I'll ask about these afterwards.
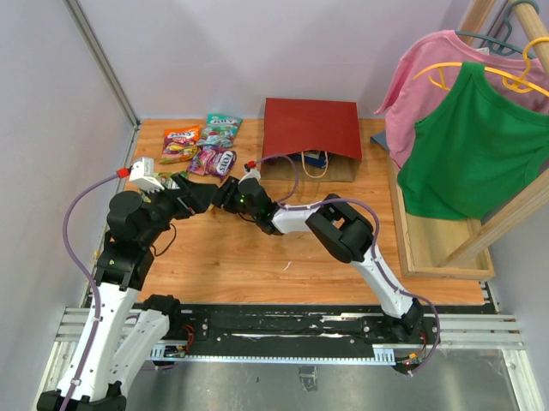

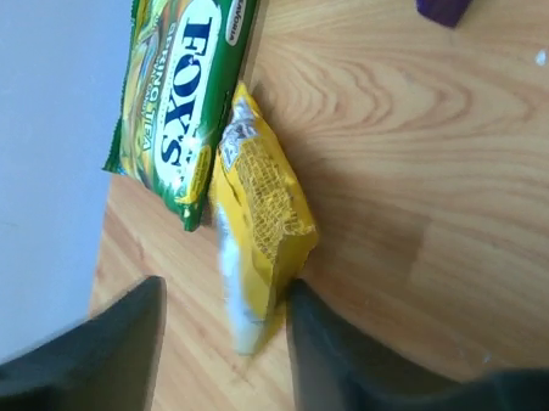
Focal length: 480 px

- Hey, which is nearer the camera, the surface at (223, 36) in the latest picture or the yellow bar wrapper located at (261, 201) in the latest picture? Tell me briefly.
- The nearer one is the yellow bar wrapper located at (261, 201) in the latest picture.
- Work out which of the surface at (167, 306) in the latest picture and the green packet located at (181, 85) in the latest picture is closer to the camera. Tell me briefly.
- the green packet located at (181, 85) in the latest picture
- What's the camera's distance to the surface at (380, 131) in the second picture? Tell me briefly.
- Approximately 16.5 centimeters.
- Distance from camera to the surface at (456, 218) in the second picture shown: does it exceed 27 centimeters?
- No.
